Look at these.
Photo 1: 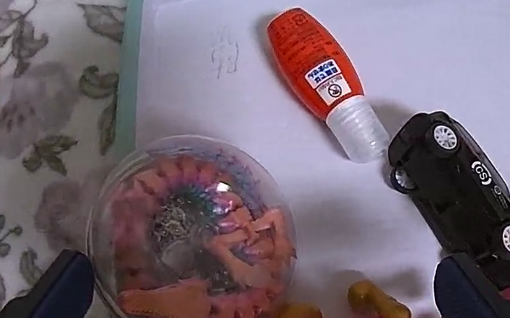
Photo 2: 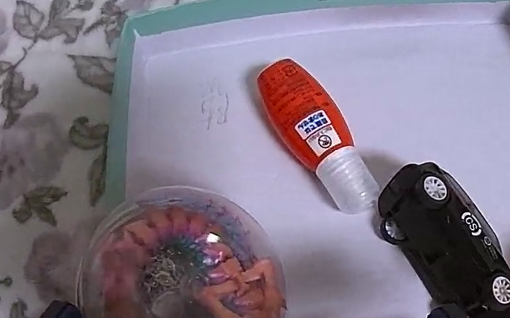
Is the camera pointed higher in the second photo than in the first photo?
yes
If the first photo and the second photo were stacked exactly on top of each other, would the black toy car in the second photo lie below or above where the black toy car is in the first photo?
below
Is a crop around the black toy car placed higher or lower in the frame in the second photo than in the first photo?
lower
